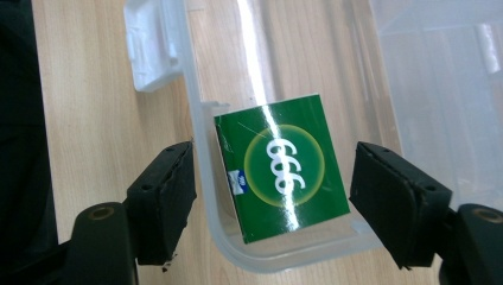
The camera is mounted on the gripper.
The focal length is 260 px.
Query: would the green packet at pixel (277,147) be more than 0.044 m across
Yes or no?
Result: yes
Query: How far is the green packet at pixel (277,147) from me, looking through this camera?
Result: approximately 0.170 m
